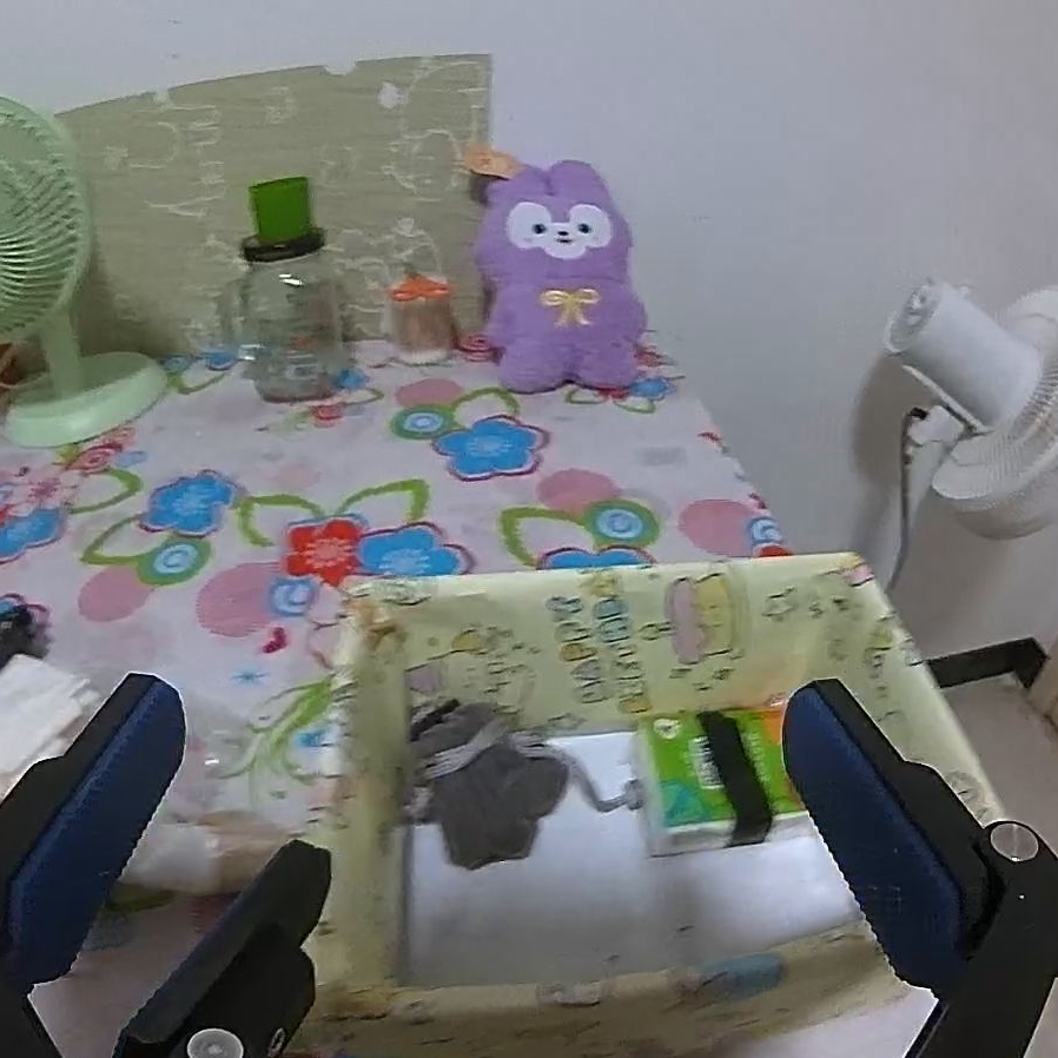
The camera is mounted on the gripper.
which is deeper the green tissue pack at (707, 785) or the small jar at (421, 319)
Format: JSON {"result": "small jar"}
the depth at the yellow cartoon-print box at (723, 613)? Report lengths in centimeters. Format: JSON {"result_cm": 25.9}
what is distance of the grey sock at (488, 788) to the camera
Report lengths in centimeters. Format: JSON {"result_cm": 24.0}
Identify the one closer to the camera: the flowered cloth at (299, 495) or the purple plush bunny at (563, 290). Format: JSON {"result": "flowered cloth"}
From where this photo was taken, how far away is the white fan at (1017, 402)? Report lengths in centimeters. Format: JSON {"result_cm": 56.8}
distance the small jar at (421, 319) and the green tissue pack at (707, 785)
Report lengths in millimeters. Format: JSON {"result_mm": 489}
